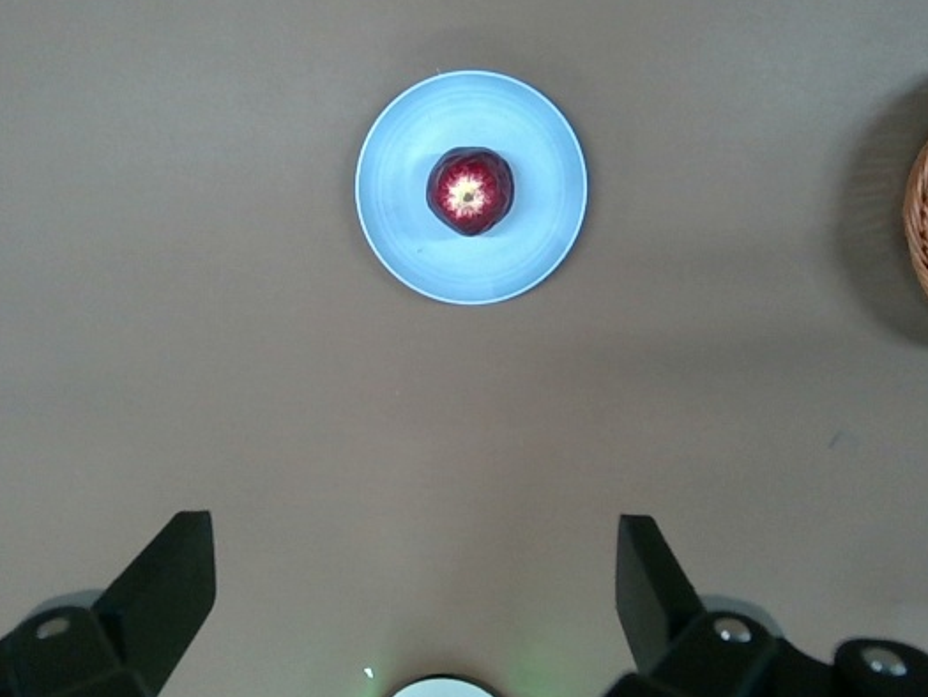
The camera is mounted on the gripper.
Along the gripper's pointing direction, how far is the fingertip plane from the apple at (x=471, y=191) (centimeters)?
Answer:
37.7 centimeters
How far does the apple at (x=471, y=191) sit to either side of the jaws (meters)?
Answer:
0.020 meters to the right
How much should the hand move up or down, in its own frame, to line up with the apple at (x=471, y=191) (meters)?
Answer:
0.110 meters up
